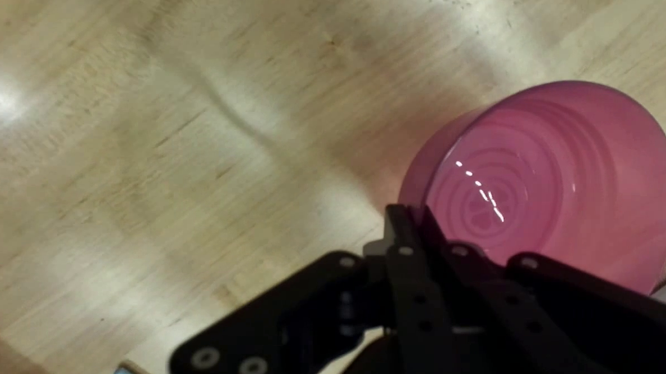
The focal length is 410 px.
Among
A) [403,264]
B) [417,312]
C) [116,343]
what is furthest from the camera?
[116,343]

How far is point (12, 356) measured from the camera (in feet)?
0.782

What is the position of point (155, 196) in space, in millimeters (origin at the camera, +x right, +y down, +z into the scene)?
(-94, 5, 218)

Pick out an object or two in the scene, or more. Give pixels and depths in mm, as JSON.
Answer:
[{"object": "translucent pink bowl", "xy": [592, 171], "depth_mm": 187}]

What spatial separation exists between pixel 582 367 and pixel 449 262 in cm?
4.9

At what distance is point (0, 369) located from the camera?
0.240 m

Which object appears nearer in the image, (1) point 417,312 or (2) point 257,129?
(1) point 417,312

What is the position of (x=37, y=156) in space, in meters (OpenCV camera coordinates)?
(-0.148, -0.015, 0.207)

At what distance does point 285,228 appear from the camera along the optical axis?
22.9 cm

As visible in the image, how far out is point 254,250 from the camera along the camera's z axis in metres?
0.232

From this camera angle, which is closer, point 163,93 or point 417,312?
point 417,312

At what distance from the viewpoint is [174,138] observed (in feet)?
0.690

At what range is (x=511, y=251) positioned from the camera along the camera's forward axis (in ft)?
0.702

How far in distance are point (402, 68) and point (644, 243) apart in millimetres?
135

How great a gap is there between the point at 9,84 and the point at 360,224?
18.7 cm

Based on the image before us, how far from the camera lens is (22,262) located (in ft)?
0.731

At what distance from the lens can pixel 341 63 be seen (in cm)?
20.6

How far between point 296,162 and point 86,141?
0.346 ft
